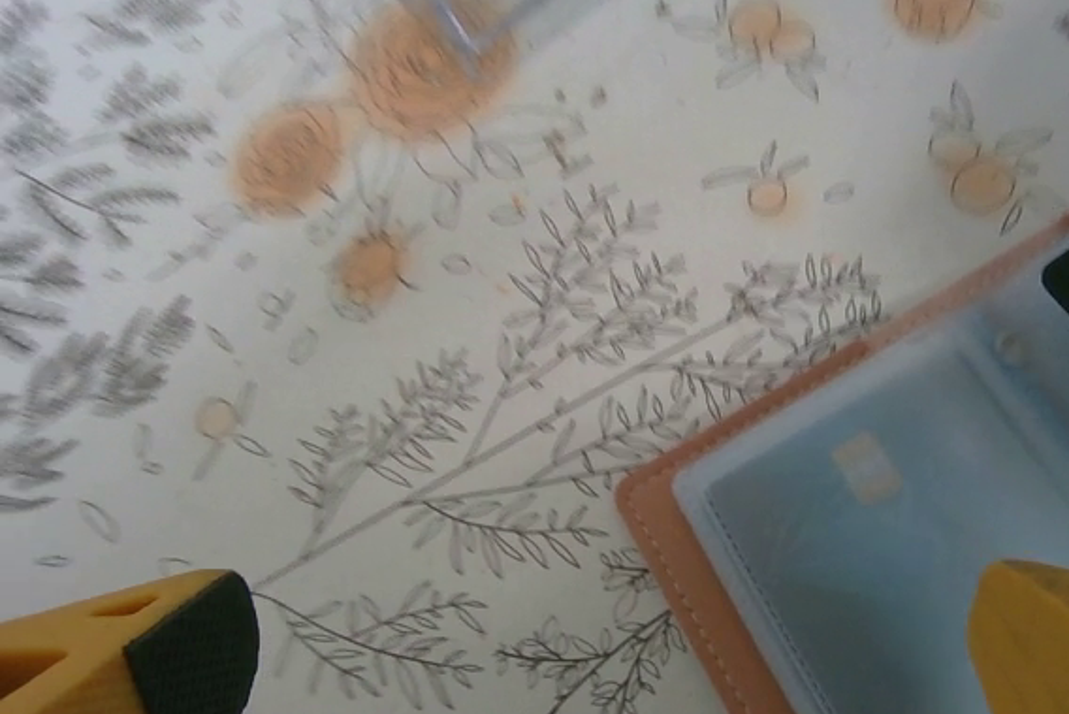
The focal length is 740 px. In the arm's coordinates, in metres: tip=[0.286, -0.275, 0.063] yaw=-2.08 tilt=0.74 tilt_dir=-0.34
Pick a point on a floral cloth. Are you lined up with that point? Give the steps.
Floral cloth: at (358, 309)
Spot straight below the gripper: (650, 583)
Error right in the image ≈ -0.065 m
Error up in the image ≈ 0.060 m
Image right, in the arm's axes = (cos(yaw), sin(yaw)) = (cos(-2.08), sin(-2.08)) = (-0.487, -0.873)
Image up, in the arm's axes = (-sin(yaw), cos(yaw)) = (0.873, -0.487)
Move = error right × image right + error up × image up = -0.065 × (-0.487, -0.873) + 0.060 × (0.873, -0.487) = (0.084, 0.028) m
New position = tip + move = (0.286, -0.275) + (0.084, 0.028) = (0.370, -0.247) m
Length of the move = √(0.084² + 0.028²) = 0.089 m
Lined up (within 0.02 m)? 0.089 ≥ 0.02, so no
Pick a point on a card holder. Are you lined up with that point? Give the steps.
Card holder: at (960, 336)
Spot straight below the gripper: (650, 583)
Error right in the image ≈ 0.061 m
Error up in the image ≈ 0.044 m
Image right, in the arm's axes = (cos(yaw), sin(yaw)) = (cos(-2.08), sin(-2.08)) = (-0.487, -0.873)
Image up, in the arm's axes = (-sin(yaw), cos(yaw)) = (0.873, -0.487)
Move = error right × image right + error up × image up = 0.061 × (-0.487, -0.873) + 0.044 × (0.873, -0.487) = (0.009, -0.075) m
New position = tip + move = (0.286, -0.275) + (0.009, -0.075) = (0.295, -0.350) m
Length of the move = √(0.009² + (-0.075)²) = 0.076 m
Lined up (within 0.02 m)? 0.076 ≥ 0.02, so no
